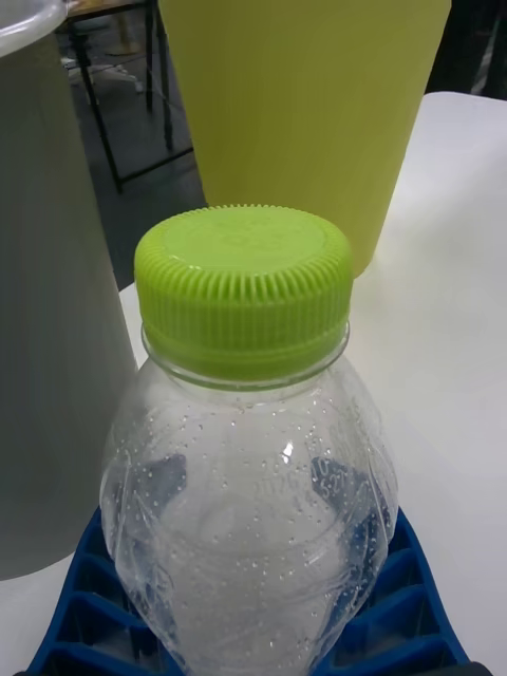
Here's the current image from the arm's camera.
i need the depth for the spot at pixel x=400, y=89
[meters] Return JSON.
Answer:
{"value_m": 0.261}
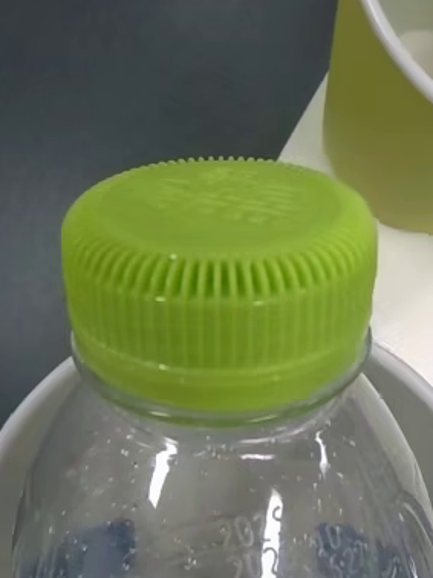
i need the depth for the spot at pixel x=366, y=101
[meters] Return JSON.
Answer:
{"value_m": 0.311}
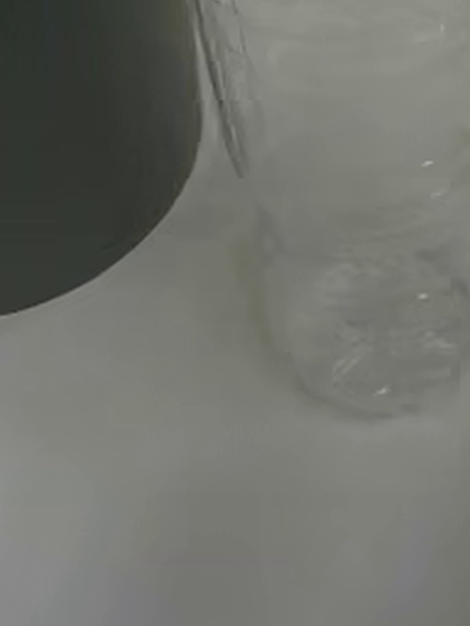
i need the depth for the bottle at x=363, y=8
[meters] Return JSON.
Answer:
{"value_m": 0.152}
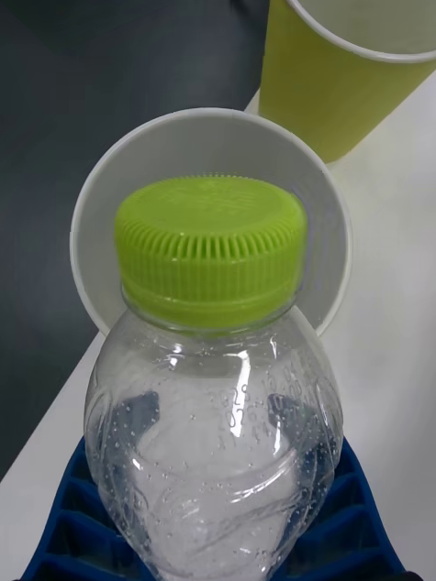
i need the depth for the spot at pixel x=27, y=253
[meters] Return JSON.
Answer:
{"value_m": 0.497}
